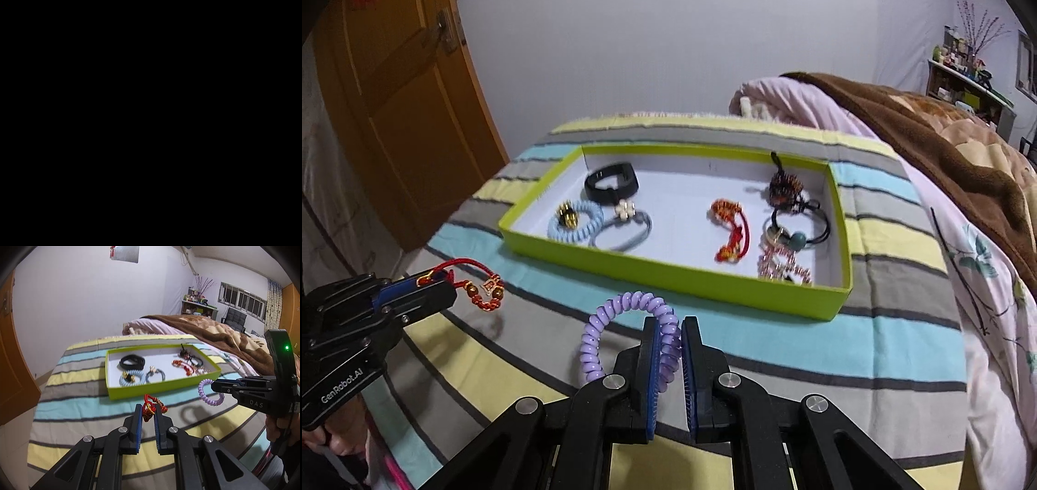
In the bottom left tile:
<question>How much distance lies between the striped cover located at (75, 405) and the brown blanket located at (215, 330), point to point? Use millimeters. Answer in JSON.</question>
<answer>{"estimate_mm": 947}</answer>
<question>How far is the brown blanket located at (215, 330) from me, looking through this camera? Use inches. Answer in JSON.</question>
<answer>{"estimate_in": 28.6}</answer>
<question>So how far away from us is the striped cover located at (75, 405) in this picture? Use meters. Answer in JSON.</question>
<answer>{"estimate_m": 0.189}</answer>
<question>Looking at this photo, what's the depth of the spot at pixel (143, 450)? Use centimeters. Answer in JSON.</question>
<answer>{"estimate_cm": 14.5}</answer>
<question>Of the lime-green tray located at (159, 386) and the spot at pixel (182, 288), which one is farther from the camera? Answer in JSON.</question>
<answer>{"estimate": "spot at pixel (182, 288)"}</answer>
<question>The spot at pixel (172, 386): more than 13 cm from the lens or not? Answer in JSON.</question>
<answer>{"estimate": true}</answer>
